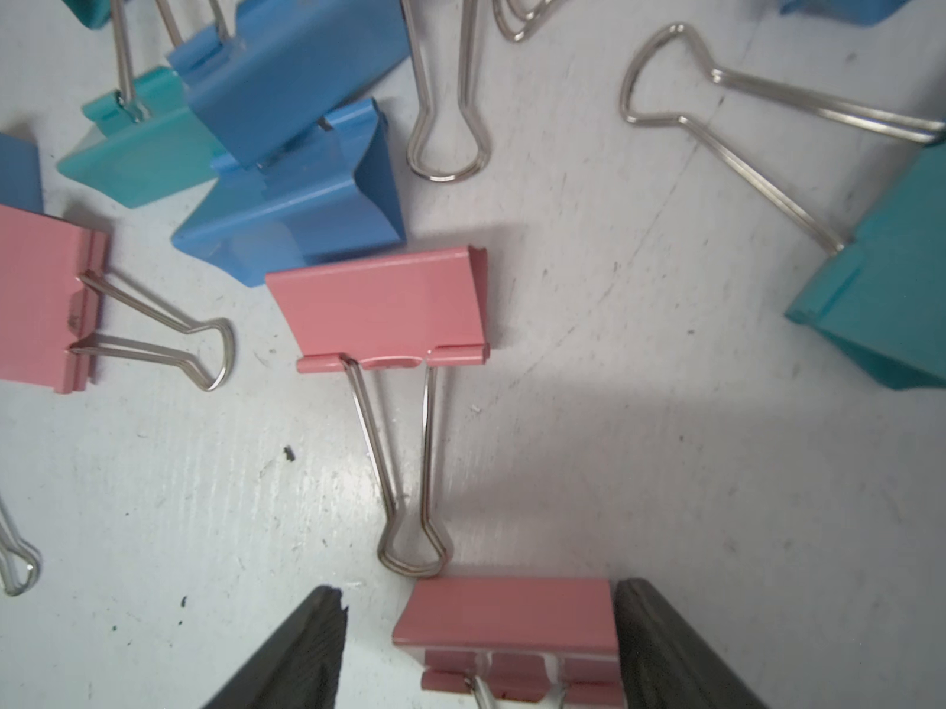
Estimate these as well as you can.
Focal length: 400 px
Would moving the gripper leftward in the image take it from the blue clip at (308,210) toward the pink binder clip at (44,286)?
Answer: Yes.
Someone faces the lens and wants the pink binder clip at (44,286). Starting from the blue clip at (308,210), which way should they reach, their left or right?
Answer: Right.
